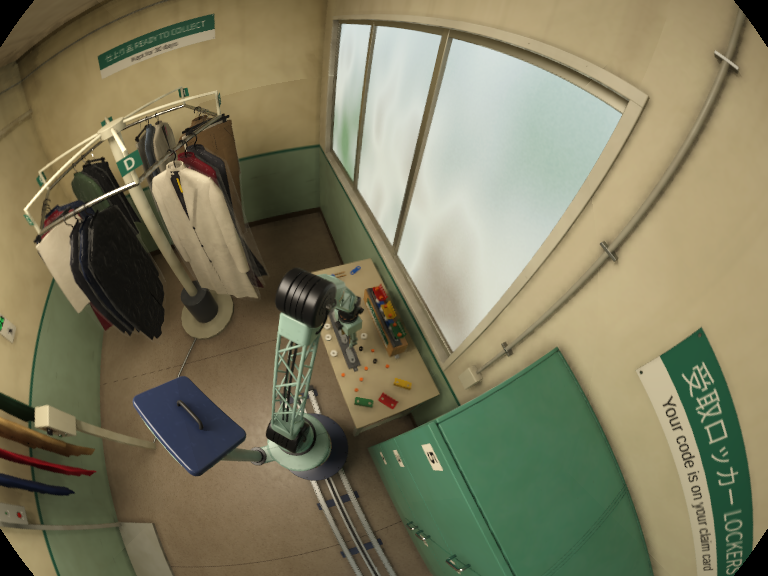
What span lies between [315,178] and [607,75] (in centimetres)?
302.7

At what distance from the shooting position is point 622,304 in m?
0.445

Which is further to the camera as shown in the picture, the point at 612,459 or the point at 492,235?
the point at 492,235

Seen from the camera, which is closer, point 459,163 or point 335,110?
point 459,163

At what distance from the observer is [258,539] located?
1273 mm

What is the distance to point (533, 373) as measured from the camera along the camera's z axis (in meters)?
0.590

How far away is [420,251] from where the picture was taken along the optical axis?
1392mm

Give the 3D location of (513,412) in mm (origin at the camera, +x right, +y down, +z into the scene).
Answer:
(294, 282, 527)

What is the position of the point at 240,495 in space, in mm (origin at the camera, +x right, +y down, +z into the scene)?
(-1101, 1592, 1462)

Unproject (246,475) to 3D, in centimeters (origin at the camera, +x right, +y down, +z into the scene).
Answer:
(-106.1, 144.7, 157.2)

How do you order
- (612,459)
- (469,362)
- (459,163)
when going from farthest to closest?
(469,362)
(459,163)
(612,459)

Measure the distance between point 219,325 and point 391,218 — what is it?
1868 mm

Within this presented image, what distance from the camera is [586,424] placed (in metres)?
0.514

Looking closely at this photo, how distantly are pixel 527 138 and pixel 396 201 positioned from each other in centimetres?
93.2

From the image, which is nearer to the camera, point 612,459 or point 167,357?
point 612,459

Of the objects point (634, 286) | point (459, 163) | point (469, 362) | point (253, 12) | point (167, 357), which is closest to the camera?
point (634, 286)

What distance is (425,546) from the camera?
947 mm

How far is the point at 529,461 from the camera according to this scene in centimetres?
45.9

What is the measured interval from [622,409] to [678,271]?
1.225 feet

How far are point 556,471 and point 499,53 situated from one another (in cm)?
114.5

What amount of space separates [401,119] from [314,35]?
1579 millimetres

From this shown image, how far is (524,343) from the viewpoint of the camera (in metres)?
0.780

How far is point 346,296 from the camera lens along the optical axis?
1.021m
